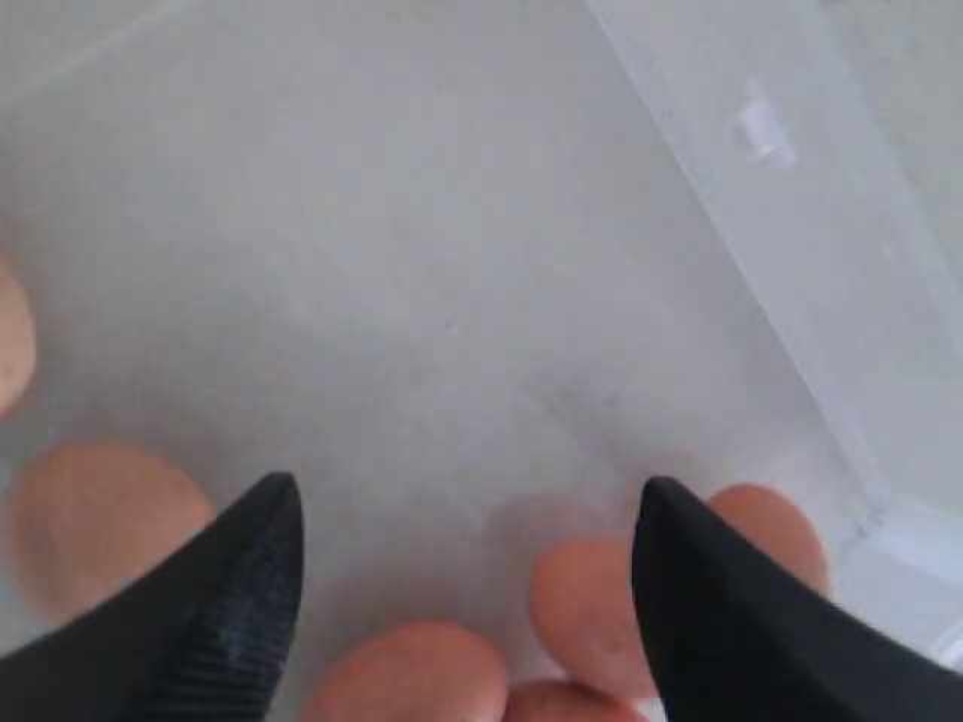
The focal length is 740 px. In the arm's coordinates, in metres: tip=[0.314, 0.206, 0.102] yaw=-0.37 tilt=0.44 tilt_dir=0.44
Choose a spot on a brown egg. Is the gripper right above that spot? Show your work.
Brown egg: at (426, 670)
Where the gripper would land: (359, 418)
Offset right in the image: about 0.013 m
Offset up in the image: about -0.060 m
Image right, in the arm's axes = (cos(yaw), sin(yaw)) = (cos(-0.37), sin(-0.37)) = (0.932, -0.362)
Image up, in the arm's axes = (-sin(yaw), cos(yaw)) = (0.362, 0.932)
Move = offset right * image right + offset up * image up = 0.013 * (0.932, -0.362) + (-0.060) * (0.362, 0.932) = (-0.010, -0.061) m
Target = tip + move = (0.314, 0.206) + (-0.010, -0.061) = (0.304, 0.145) m
Distance to move = sqrt((-0.010)^2 + (-0.061)^2) = 0.062 m
Lined up (within 0.02 m)? 0.062 >= 0.02, so no
